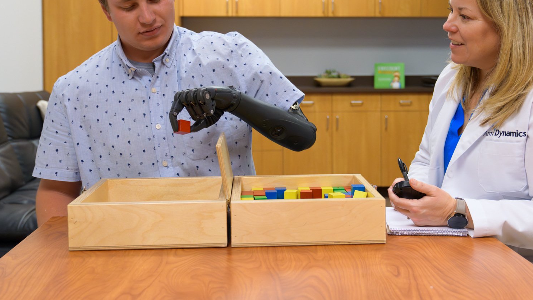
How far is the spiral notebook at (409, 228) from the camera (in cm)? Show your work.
Edges: (386, 228), (468, 230)
Actual size ≈ 18.0 cm
Size in pixels = √((468 - 386)² + (230 - 228)²) = 82 px
Focal length ≈ 510 px
Depth = focal length × actual size / size in pixels = 510 × 18.0 / 82 = 112.0 cm
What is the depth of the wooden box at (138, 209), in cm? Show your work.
Edges: (67, 215), (226, 211)
Actual size ≈ 31.2 cm
Size in pixels = √((226 - 67)² + (215 - 211)²) = 159 px
Depth = focal length × actual size / size in pixels = 510 × 31.2 / 159 = 100.1 cm
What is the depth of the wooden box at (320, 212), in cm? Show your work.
Edges: (230, 212), (385, 209)
Actual size ≈ 30.8 cm
Size in pixels = √((385 - 230)² + (212 - 209)²) = 155 px
Depth = focal length × actual size / size in pixels = 510 × 30.8 / 155 = 101.3 cm
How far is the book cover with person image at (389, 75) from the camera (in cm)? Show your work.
Edges: (373, 75), (404, 75)
Actual size ≈ 30.8 cm
Size in pixels = 404 - 373 = 31 px
Depth = focal length × actual size / size in pixels = 510 × 30.8 / 31 = 506.7 cm
